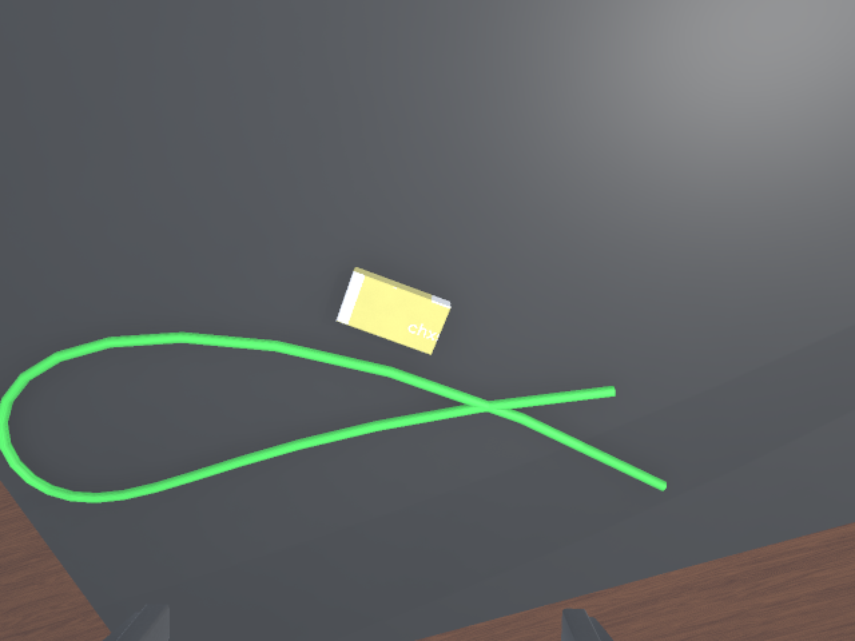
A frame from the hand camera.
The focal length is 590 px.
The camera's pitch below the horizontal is 70 deg.
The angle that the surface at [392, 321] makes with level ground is 0 deg.
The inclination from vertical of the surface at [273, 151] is 90 deg.
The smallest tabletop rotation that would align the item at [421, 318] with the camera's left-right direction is 21 deg.
